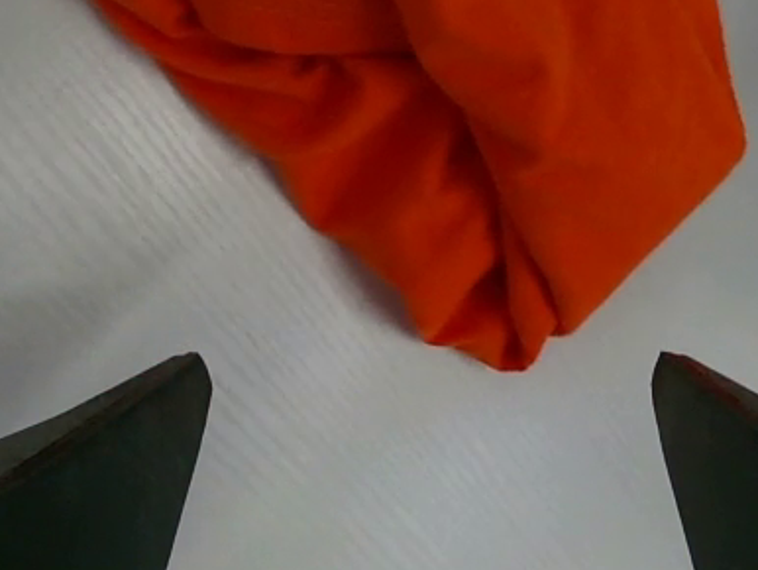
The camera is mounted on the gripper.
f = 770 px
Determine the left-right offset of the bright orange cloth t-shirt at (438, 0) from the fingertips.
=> 0.2 centimetres right
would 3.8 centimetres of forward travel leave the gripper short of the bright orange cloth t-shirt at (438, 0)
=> yes
